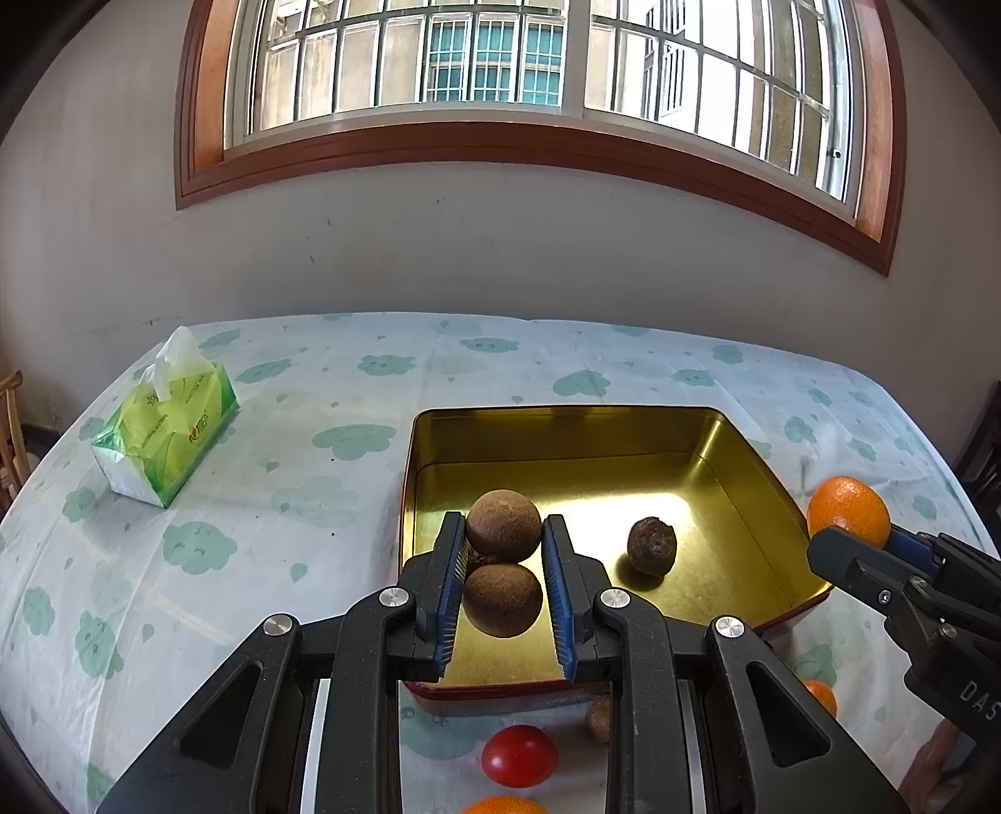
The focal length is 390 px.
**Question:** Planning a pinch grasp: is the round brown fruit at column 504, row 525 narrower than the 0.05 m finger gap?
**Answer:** yes

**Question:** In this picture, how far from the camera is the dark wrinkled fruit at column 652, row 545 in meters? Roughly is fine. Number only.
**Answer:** 0.20

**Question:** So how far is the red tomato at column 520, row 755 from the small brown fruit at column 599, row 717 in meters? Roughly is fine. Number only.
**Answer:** 0.04

